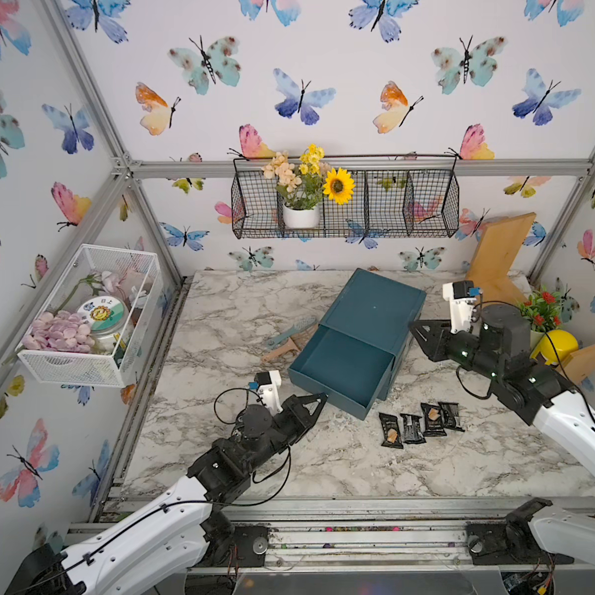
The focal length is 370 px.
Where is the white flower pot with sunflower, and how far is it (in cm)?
(308, 179), 87.5 cm
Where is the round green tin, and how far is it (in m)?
(106, 314), 0.665 m
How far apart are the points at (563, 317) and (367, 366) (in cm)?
69.2
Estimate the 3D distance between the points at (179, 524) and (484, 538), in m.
0.589
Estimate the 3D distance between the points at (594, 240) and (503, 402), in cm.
68.2
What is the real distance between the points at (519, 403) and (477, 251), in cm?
55.7
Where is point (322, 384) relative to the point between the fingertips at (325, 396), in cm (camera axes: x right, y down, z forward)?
-0.5, -3.1, -2.7
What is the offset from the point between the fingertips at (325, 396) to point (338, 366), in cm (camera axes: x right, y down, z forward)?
2.8, -5.7, 4.1
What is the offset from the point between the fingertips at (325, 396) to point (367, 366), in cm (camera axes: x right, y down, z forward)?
8.9, -5.9, 3.3
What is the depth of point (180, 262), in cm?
121.1
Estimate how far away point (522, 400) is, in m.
0.536
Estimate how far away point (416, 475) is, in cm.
84.6
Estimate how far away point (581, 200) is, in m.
1.007
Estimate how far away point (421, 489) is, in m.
0.827
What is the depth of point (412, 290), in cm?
89.2
